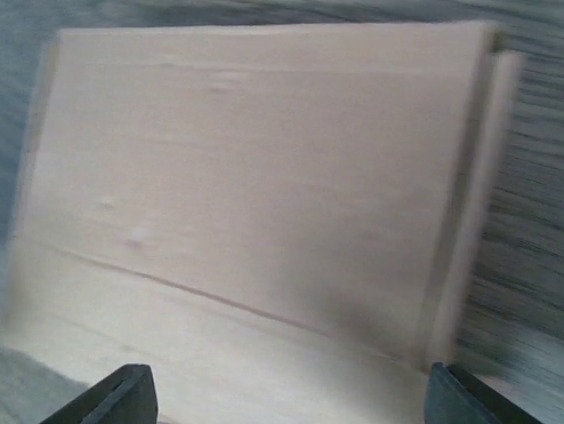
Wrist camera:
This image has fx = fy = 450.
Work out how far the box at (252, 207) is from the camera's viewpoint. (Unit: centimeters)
Around 14.2 centimeters.
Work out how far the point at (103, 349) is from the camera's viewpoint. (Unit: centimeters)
Around 16.8 centimeters.
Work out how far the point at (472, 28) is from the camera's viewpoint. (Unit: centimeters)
Around 11.9 centimeters.
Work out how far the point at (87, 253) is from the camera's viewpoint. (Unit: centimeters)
Around 17.3 centimeters.
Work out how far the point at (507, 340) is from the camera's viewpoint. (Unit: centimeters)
Around 15.2 centimeters.
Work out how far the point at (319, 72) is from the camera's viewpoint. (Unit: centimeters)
Around 13.7 centimeters.
